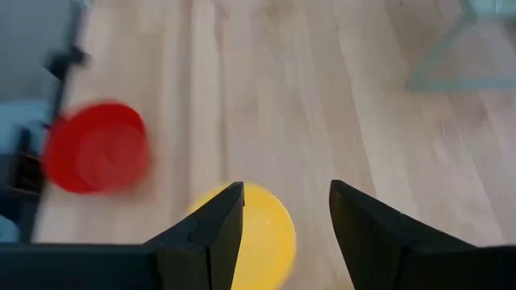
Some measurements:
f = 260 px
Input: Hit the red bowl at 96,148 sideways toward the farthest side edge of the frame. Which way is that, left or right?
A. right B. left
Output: A. right
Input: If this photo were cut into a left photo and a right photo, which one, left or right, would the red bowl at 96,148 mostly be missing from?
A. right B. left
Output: A. right
